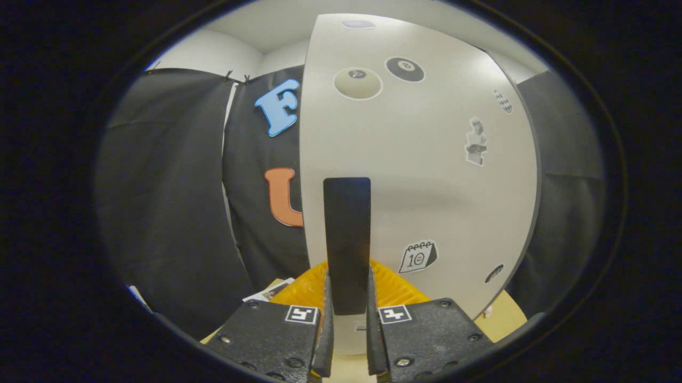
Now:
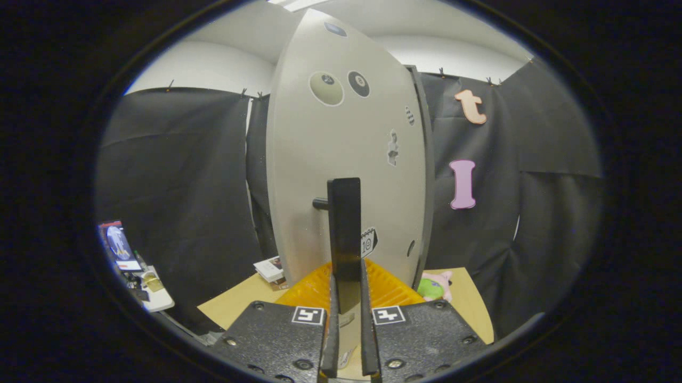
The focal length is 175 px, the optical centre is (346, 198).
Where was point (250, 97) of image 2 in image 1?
[234, 81]
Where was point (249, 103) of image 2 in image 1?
[233, 88]
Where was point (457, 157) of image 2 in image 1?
hidden
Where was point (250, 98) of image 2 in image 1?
[234, 82]
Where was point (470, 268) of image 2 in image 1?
hidden
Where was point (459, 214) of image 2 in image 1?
hidden
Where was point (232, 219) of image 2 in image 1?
[206, 230]
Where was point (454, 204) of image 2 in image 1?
hidden
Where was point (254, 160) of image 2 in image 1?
[231, 157]
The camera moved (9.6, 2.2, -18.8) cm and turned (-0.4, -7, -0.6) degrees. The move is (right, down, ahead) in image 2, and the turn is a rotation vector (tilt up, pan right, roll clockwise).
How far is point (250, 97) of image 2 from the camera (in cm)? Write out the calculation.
Same point in image 1: (234, 81)
Lens distortion: too large to triangulate
Depth by eye ≈ 98.5 cm
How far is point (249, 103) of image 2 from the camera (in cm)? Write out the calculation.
Same point in image 1: (233, 88)
Lens distortion: too large to triangulate
Depth by eye ≈ 101.6 cm
